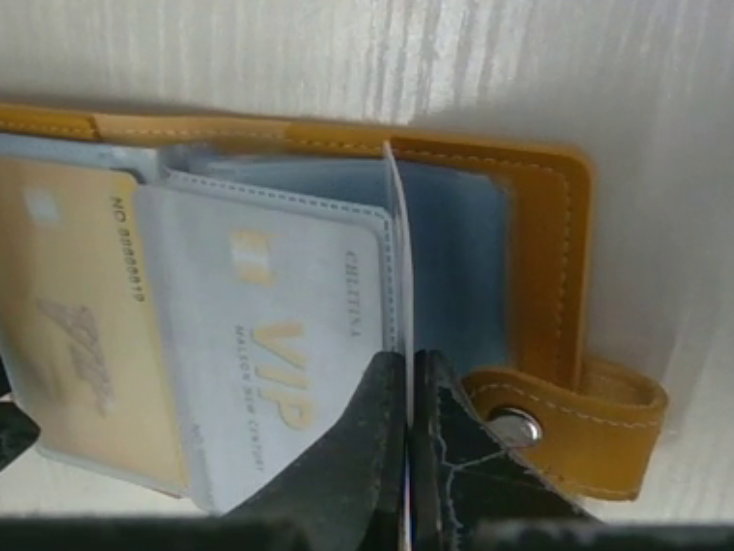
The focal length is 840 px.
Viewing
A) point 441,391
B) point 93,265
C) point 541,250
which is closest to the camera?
point 441,391

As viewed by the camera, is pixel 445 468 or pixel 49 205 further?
pixel 49 205

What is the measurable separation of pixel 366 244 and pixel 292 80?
0.034m

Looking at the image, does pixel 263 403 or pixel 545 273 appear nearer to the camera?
pixel 545 273

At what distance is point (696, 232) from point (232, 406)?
4.07 inches

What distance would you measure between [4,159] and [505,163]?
10.9 centimetres

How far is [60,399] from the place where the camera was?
8.56 inches

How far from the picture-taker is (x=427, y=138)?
0.148 meters

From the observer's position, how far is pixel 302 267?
0.520 ft

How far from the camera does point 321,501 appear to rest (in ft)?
0.268

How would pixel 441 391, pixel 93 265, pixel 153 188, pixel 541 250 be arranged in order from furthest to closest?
pixel 93 265 → pixel 153 188 → pixel 541 250 → pixel 441 391

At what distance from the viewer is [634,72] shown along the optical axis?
12.9 centimetres

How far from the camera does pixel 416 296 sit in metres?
0.155

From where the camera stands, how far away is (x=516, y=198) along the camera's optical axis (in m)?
0.144

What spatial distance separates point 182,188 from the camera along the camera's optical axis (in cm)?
16.4

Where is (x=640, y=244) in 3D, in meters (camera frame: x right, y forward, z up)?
(0.047, 0.142, 0.005)

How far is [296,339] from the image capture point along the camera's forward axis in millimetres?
167

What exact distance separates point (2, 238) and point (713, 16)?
15.7 cm

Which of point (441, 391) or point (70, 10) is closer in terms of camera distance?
point (441, 391)

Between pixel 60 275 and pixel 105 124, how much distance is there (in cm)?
4.0

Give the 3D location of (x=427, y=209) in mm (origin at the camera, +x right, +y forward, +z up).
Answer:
(11, 149, 12)

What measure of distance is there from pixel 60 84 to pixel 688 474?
15.2cm

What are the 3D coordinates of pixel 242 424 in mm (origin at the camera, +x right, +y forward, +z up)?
(-27, 186, -33)
